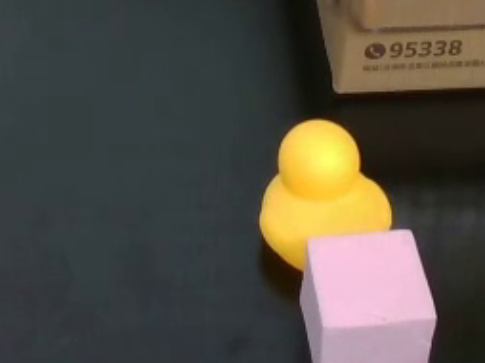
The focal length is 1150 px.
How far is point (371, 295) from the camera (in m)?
0.362
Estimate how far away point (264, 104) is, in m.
0.472
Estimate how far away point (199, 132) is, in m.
0.459
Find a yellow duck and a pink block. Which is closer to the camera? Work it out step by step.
Yellow duck: pixel (317, 197), depth ~ 40.2 cm
Pink block: pixel (365, 298), depth ~ 36.0 cm
Depths: 36.0 < 40.2
Closer: pink block
